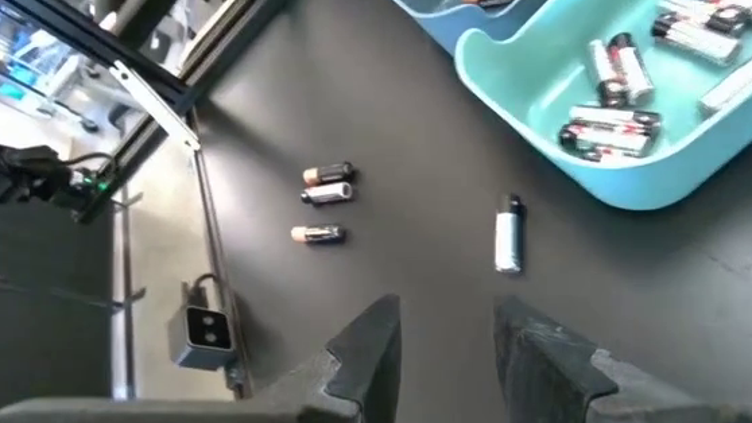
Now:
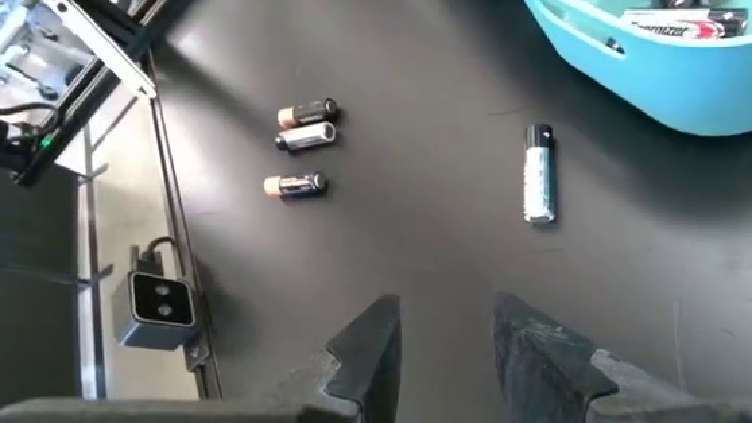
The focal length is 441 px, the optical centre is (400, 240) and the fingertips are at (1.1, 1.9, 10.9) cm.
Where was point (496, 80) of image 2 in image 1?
[478, 154]
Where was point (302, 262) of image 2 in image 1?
[324, 298]
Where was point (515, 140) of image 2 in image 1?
[491, 205]
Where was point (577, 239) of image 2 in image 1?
[539, 284]
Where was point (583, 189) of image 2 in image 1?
[542, 245]
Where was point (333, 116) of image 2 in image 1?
[350, 177]
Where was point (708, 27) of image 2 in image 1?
[631, 125]
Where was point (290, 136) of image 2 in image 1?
[314, 192]
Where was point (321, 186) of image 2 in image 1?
[340, 235]
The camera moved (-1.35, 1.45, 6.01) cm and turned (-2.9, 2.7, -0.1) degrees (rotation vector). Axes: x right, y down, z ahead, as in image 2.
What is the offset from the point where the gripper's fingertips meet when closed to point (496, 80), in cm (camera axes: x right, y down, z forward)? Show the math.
In image 1: (478, 154)
Lens distortion: small
With the camera's turn undone = (478, 154) rotated by (2.9, -2.7, 0.1) degrees = (458, 131)
Shift in y = 131 − 80 = 51 px
Pixels from centre = 131 − 240 = -109 px
Depth = (focal length × move down − pixels from centre × move ahead) ÷ shift = (441 × 1.45 − (-109) × 6.01) ÷ 51 = (639.45 − (-655.09)) ÷ 51 = 1294.54 ÷ 51 = 25.4 cm
Right of the camera ≈ 5.6 cm
Down from the camera ≈ -9.3 cm
Offset = (right, down, depth) − fingertips = (5.6, -9.3, 25.4) − (1.1, 1.9, 10.9) = (4.5, -11.2, 14.5) cm
If I closed now, would that point be between the fingertips? no
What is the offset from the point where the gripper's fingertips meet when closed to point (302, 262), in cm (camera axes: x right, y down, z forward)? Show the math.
In image 1: (324, 298)
Lens distortion: small
With the camera's turn undone = (324, 298) rotated by (2.9, -2.7, 0.1) degrees = (303, 276)
Shift in y = 276 − 262 = 14 px
Pixels from centre = 276 − 240 = 36 px
Depth = (focal length × move down − pixels from centre × move ahead) ÷ shift = (441 × 1.45 − 36 × 6.01) ÷ 14 = (639.45 − 216.36) ÷ 14 = 423.09 ÷ 14 = 30.2 cm
Right of the camera = (x − centre x) × depth ÷ focal length = (302 − 400) × 30.2 ÷ 441 = -6.7 cm
Down from the camera = (y − centre y) × depth ÷ focal length = (262 − 240) × 30.2 ÷ 441 = 1.5 cm
Offset = (right, down, depth) − fingertips = (-6.7, 1.5, 30.2) − (1.1, 1.9, 10.9) = (-7.8, -0.4, 19.3) cm
If I closed now, would that point be between the fingertips? no
